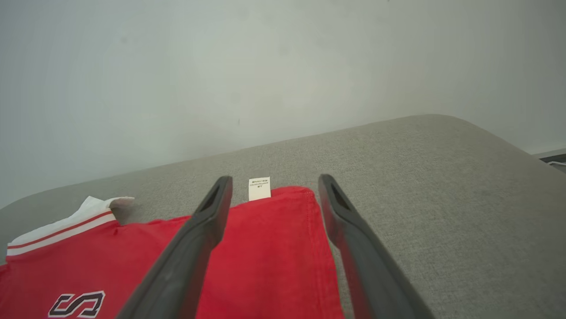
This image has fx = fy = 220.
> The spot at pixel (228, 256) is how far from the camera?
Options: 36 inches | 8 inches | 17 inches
8 inches
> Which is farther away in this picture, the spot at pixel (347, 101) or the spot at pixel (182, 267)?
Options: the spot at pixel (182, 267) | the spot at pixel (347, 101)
the spot at pixel (347, 101)
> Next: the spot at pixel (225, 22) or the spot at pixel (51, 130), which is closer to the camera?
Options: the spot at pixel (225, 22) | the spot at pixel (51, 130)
the spot at pixel (225, 22)
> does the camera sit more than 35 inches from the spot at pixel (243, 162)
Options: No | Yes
No
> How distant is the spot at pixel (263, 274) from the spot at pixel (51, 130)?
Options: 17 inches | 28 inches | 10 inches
28 inches
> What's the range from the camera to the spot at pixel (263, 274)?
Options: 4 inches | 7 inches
7 inches
